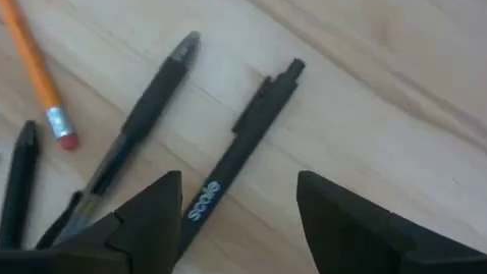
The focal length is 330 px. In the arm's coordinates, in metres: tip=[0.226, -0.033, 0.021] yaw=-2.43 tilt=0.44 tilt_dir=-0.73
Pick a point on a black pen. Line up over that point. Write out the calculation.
Black pen: at (233, 159)
Spot straight below the gripper: (239, 175)
Gap right in the image: about -0.002 m
Gap up in the image: about 0.007 m
Image right, in the arm's axes = (cos(yaw), sin(yaw)) = (cos(-2.43), sin(-2.43)) = (-0.757, -0.653)
Image up, in the arm's axes = (-sin(yaw), cos(yaw)) = (0.653, -0.757)
Move = gap right * image right + gap up * image up = -0.002 * (-0.757, -0.653) + 0.007 * (0.653, -0.757) = (0.006, -0.004) m
Goal = tip + move = (0.226, -0.033) + (0.006, -0.004) = (0.232, -0.037) m
Distance to move = sqrt(0.006^2 + (-0.004)^2) = 0.007 m
Lined up before the move (within 0.02 m)? 0.007 < 0.02, so yes
